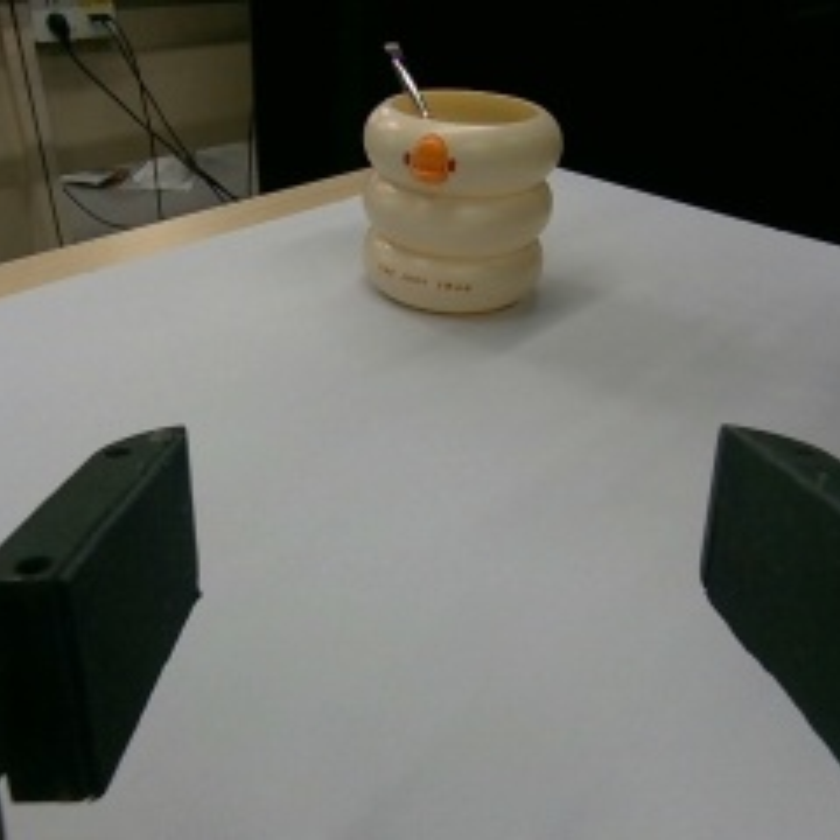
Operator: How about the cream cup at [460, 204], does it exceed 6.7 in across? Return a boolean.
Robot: false
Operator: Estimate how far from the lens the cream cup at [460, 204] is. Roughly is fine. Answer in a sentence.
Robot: The z-distance from the camera to the cream cup at [460, 204] is 37 cm.
